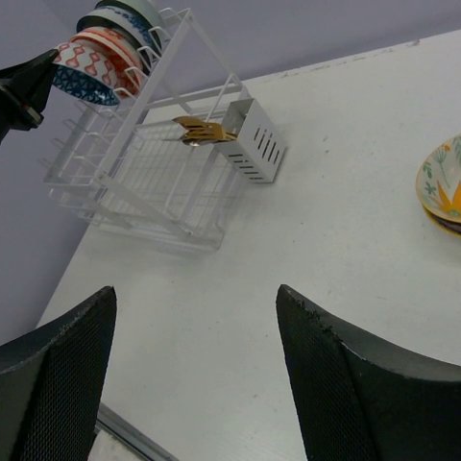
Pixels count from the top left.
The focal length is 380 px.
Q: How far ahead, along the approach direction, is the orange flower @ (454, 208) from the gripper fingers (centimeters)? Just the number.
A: 19.1
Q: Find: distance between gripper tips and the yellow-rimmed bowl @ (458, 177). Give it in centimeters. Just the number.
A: 38.3
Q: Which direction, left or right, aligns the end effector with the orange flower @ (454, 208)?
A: right
